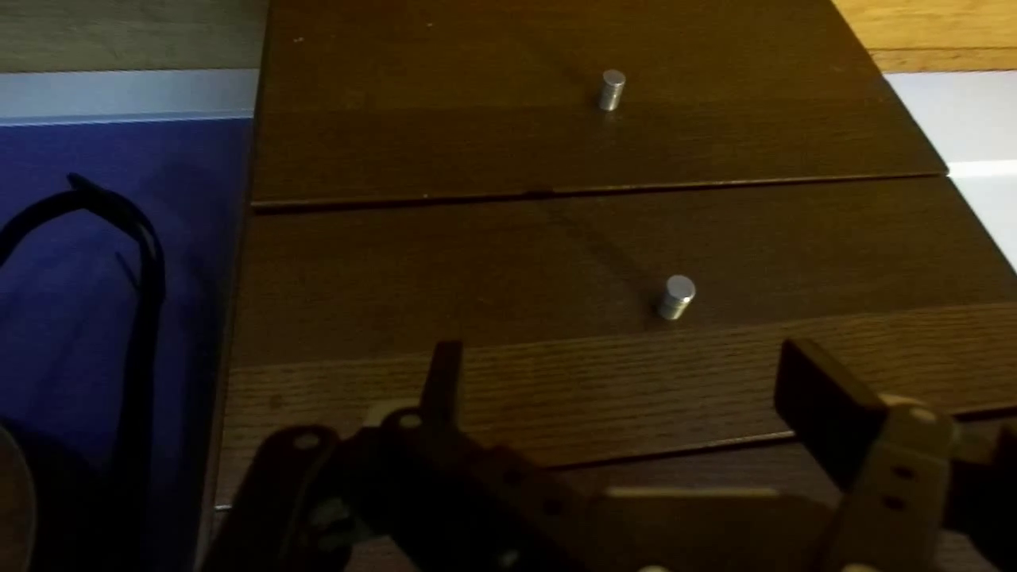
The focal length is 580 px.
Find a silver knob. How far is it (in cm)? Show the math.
Position in the image: (676, 298)
Opposite edges: (670, 320), (684, 275)
Apparent size = sqrt((684 - 670)^2 + (320 - 275)^2) = 47 px
True size ≈ 1.9 cm
Depth = focal length * true size / apparent size = 580 * 1.9 / 47 = 23.4 cm
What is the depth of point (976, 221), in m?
0.276
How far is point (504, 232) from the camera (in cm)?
25.3
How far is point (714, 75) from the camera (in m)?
0.316
